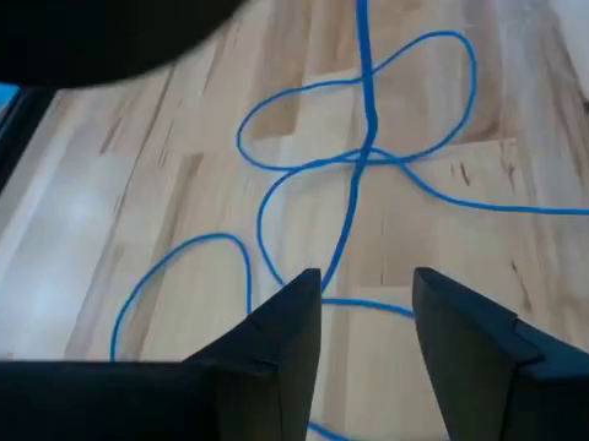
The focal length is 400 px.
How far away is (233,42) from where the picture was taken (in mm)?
350

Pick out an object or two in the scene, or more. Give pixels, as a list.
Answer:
- cord strand (351,195)

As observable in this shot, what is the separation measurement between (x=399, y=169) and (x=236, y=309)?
0.119 meters

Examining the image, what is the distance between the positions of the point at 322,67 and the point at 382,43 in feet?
0.151

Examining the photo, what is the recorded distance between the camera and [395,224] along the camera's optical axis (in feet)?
0.677

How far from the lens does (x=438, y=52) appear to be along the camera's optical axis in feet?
0.843

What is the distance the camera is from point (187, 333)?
0.221 m

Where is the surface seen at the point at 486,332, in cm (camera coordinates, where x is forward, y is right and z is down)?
(6.5, 3.3, 1.9)

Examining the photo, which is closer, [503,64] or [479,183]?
[479,183]

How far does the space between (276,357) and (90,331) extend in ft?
0.741

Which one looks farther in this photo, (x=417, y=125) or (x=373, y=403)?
(x=417, y=125)

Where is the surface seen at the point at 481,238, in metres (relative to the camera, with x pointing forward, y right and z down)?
(0.186, 0.091, 0.009)

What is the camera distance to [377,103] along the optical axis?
0.254 meters

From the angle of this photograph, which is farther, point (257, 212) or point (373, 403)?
point (257, 212)

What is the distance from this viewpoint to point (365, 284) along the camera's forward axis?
197 mm

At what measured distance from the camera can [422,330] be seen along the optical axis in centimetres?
9.6

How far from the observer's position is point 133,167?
31.3 cm

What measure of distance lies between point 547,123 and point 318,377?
178 mm
